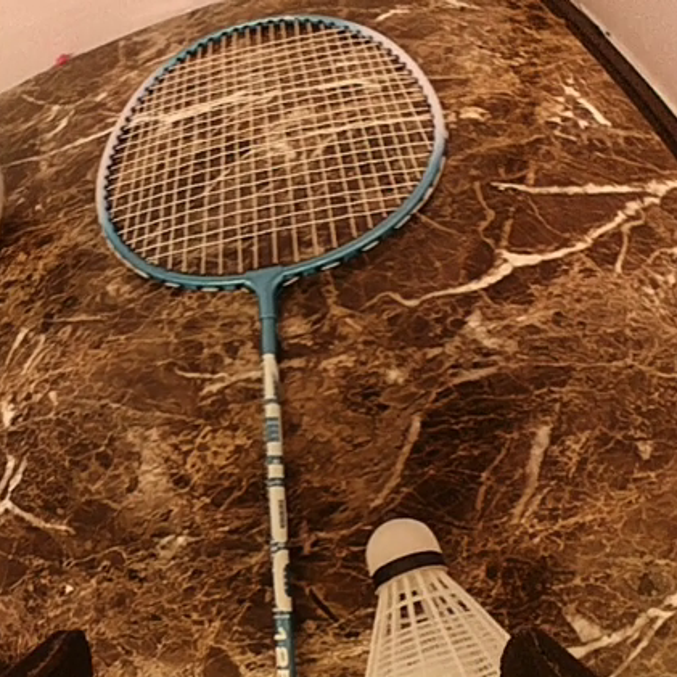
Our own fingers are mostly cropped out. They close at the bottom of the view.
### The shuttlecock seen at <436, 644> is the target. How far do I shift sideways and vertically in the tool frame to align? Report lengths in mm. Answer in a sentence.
Move 45 mm to the right and 56 mm down.

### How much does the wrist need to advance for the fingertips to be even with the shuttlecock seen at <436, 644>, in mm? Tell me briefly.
47 mm along the approach axis.

